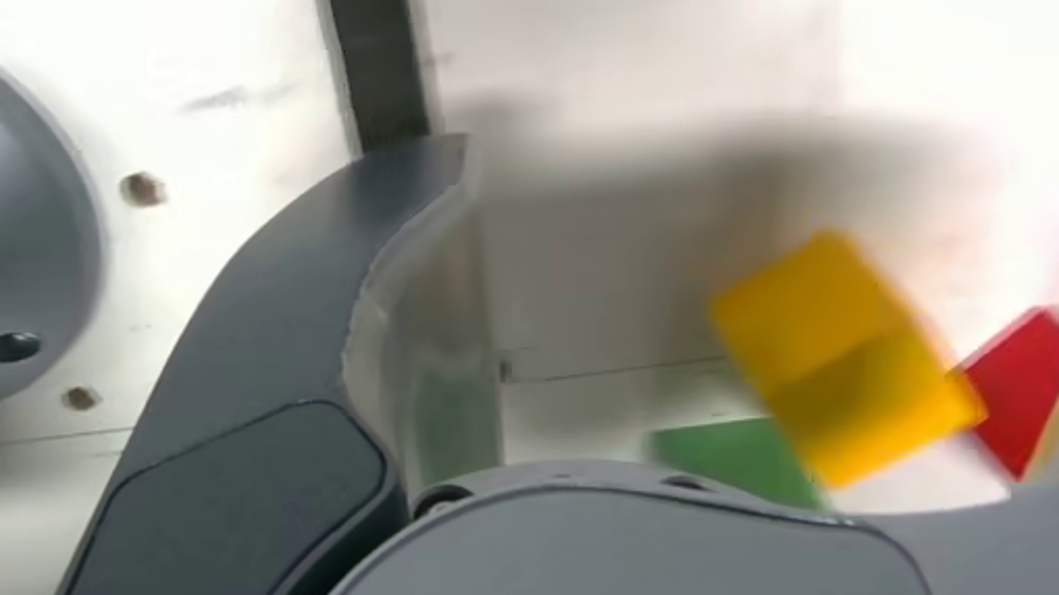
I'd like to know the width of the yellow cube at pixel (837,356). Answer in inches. About 1.5 inches, judging by the image.
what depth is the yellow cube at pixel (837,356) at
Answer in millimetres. The yellow cube at pixel (837,356) sits about 189 millimetres away.
